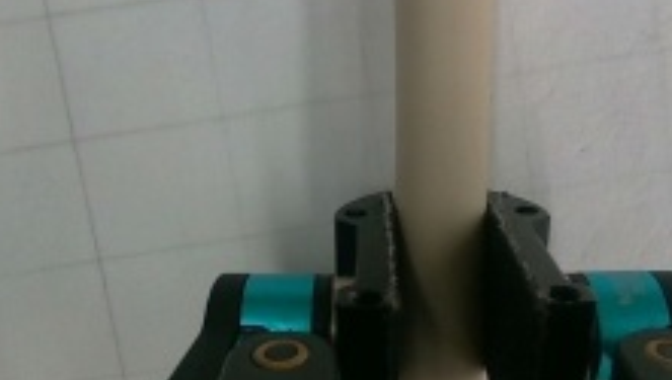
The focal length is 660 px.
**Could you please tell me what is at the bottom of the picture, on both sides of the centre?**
Black and teal gripper jaws

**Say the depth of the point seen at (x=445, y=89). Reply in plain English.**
The point seen at (x=445, y=89) lies at roughly 9.0 centimeters from the camera.

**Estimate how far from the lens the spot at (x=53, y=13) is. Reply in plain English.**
The distance between the lens and the spot at (x=53, y=13) is 10.5 centimeters.

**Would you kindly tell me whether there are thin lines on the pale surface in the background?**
Yes, thin lines cross the pale surface in the background.

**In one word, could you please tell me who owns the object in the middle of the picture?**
Unknown

